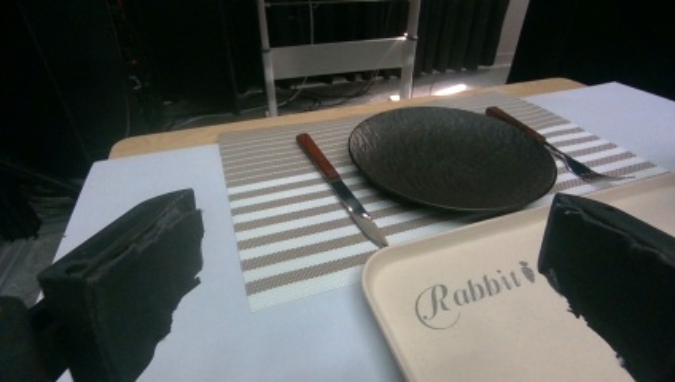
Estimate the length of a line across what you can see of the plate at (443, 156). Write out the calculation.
Actual size ≈ 20.3 cm
Edge pixels: (348, 140), (554, 177)
Apparent size = sqrt((554 - 348)^2 + (177 - 140)^2) = 209 px
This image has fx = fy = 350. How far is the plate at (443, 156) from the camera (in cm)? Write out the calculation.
Depth = focal length * actual size / apparent size = 350 * 20.3 / 209 = 34.0 cm
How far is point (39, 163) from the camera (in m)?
1.159
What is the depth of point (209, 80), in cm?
165.4
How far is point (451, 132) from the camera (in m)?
0.414
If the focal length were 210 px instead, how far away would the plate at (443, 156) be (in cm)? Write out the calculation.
Depth = focal length * actual size / apparent size = 210 * 20.3 / 209 = 20.4 cm
